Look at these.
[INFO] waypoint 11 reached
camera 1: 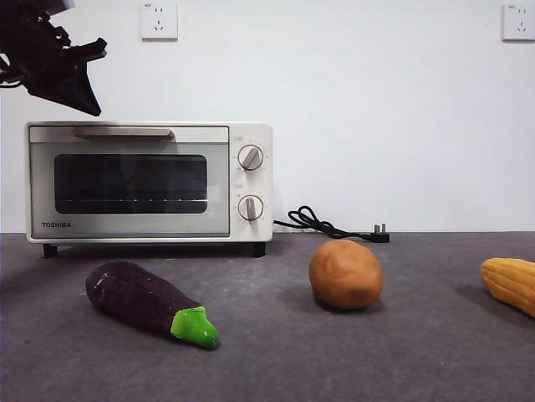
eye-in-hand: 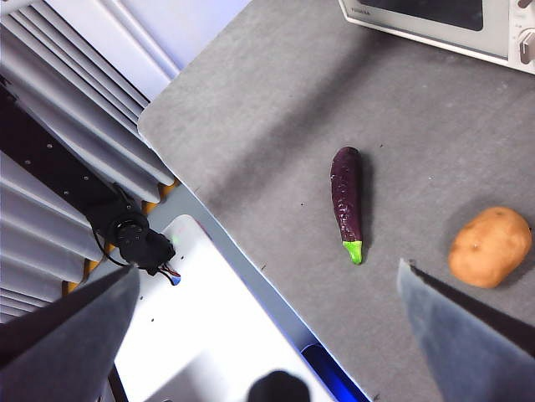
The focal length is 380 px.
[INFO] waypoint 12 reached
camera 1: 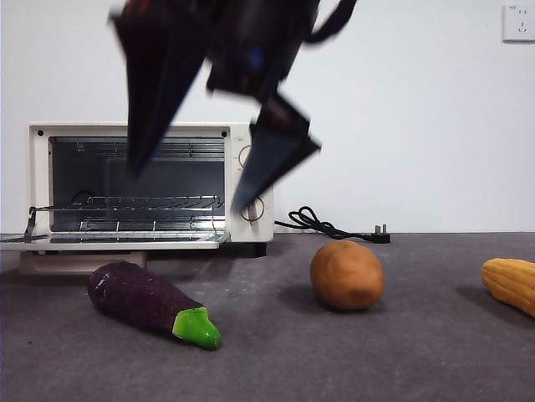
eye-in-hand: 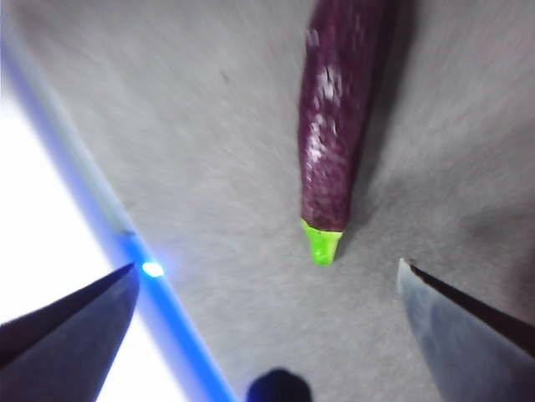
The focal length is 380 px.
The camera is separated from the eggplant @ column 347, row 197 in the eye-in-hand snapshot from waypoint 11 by 49.4 centimetres.
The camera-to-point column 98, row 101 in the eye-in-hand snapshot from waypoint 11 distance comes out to 145.5 centimetres.
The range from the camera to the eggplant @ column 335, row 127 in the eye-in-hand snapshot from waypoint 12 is 18.9 centimetres.
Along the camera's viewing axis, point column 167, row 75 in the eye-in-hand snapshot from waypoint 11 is 147.8 centimetres out.
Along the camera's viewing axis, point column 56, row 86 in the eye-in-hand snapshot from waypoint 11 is 136.8 centimetres out.
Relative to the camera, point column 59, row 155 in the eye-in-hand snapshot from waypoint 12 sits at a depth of 27.9 centimetres.
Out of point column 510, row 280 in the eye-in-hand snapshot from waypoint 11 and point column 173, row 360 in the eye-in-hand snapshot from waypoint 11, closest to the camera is point column 510, row 280 in the eye-in-hand snapshot from waypoint 11.
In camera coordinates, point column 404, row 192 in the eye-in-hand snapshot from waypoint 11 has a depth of 49.9 centimetres.
